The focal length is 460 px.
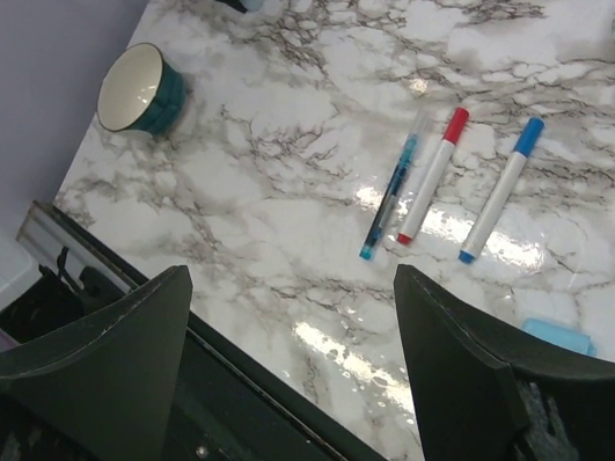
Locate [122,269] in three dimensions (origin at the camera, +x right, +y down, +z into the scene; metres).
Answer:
(-0.227, 0.047, 0.559)

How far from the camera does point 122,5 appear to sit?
0.671m

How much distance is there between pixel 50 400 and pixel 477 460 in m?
0.070

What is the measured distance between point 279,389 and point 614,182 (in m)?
0.316

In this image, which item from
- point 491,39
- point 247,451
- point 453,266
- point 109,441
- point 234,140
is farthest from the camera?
point 234,140

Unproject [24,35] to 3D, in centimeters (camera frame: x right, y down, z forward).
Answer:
(-37.8, -26.1, 59.6)

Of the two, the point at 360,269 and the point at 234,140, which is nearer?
the point at 360,269

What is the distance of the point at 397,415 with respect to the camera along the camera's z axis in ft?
1.168

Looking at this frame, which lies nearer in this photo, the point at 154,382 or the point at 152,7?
the point at 154,382

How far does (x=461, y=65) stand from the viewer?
1.287ft

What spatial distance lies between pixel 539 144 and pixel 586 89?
0.171 ft

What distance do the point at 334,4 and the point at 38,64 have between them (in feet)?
1.396

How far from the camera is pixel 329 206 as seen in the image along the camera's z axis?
0.428 meters

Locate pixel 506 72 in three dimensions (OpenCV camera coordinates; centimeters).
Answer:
(16.5, -13.1, 37.1)

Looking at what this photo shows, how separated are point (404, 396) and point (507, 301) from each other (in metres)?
0.108

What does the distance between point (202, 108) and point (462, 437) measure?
0.527 metres

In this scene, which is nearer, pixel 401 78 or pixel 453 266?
pixel 453 266

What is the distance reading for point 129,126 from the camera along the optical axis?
0.513m

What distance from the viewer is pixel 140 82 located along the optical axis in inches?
21.51

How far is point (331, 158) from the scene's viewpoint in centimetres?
43.9

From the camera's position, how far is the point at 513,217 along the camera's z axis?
34.4 cm

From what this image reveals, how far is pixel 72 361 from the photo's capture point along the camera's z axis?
7.8 cm

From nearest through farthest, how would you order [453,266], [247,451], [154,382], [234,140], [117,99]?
[154,382], [453,266], [247,451], [234,140], [117,99]
